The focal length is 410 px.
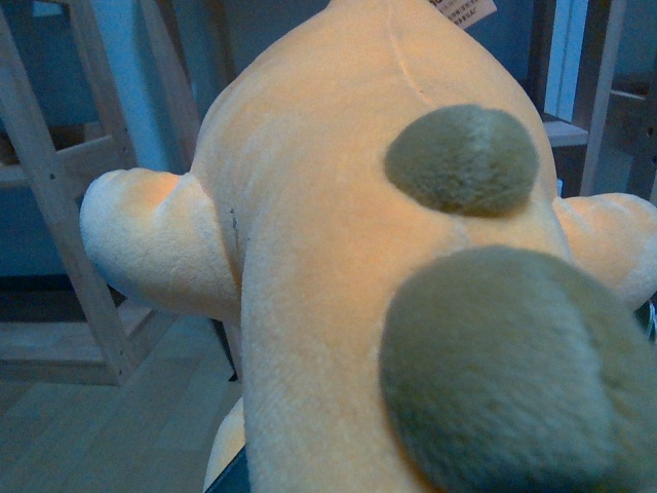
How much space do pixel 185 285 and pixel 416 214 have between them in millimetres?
70

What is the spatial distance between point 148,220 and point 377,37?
80mm

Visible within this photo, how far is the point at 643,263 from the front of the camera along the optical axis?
119mm

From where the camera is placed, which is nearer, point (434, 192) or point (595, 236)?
point (434, 192)

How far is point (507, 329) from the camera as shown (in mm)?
47

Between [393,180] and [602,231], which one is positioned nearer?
[393,180]

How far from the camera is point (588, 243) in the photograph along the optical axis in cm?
11.7

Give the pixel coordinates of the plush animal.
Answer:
(338, 256)

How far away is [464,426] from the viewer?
0.045 meters

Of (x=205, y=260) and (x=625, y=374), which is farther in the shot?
(x=205, y=260)

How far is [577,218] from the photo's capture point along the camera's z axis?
12.1cm

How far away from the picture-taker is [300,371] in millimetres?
61

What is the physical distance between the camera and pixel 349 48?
10.7cm

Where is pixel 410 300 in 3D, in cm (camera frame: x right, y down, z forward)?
(1.1, 0.7, 5.6)

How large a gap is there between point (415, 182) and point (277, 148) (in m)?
0.037

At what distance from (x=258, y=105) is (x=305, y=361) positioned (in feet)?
0.230

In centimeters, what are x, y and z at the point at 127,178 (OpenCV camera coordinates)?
(-5.9, -2.1, 12.0)

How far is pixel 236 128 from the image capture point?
10.5 cm
